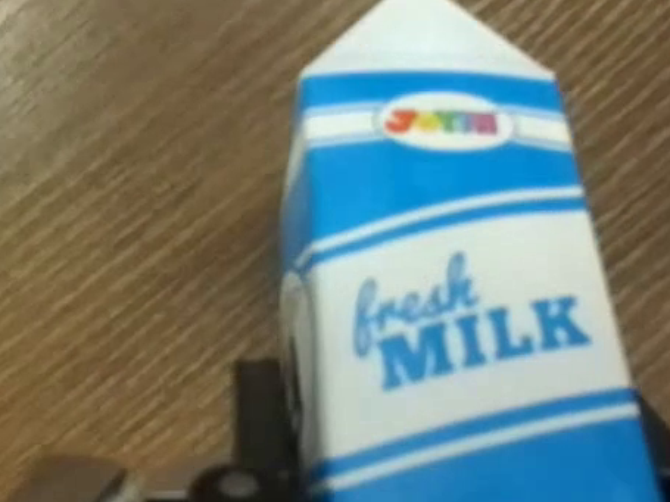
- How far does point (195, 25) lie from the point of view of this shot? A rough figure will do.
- 21 cm
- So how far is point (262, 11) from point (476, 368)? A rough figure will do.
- 11 cm
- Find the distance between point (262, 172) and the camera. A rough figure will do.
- 21 cm
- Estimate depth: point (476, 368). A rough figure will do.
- 13 cm
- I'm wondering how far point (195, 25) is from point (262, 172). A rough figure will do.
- 3 cm
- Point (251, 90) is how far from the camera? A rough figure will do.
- 21 cm
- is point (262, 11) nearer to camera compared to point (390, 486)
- No
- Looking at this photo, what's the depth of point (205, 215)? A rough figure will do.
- 21 cm
